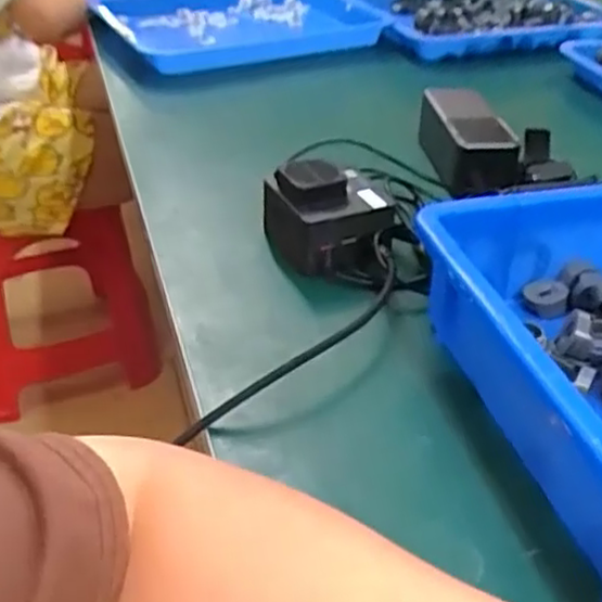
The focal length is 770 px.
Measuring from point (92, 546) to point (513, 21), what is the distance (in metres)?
0.932

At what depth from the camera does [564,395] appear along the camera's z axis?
33.6 centimetres

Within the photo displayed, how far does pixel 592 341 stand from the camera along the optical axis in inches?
17.68

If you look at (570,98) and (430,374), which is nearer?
(430,374)

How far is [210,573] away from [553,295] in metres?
0.328

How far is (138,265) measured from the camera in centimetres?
146.8

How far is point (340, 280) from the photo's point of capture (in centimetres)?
54.2

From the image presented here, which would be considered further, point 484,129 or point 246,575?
point 484,129

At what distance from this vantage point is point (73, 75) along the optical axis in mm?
1264

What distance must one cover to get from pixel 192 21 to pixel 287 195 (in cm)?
54.3

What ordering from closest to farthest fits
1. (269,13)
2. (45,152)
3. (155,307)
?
(269,13), (45,152), (155,307)

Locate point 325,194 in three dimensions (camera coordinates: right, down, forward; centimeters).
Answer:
(1.8, -7.5, 53.9)

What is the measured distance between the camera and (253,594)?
0.262 metres

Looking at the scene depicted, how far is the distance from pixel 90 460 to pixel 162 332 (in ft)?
4.316

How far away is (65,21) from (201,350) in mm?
650

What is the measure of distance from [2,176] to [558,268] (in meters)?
0.861

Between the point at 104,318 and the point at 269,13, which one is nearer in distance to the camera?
the point at 269,13

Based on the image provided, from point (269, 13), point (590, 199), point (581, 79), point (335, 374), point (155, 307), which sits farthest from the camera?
point (155, 307)

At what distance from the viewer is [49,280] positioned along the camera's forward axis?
1.885 metres

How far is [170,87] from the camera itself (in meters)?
0.852

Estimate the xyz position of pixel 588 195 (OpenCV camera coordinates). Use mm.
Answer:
(190, -70, 501)

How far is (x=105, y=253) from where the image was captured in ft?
4.851

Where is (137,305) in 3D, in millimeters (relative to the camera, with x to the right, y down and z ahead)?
(-328, 8, 1554)
